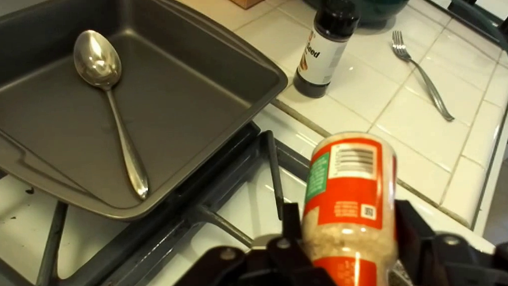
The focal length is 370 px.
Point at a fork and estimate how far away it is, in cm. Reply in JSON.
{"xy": [429, 86], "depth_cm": 53.3}
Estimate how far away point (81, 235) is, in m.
0.317
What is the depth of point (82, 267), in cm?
27.6
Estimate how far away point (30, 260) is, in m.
0.297
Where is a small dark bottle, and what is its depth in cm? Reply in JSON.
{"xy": [323, 51], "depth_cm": 40.5}
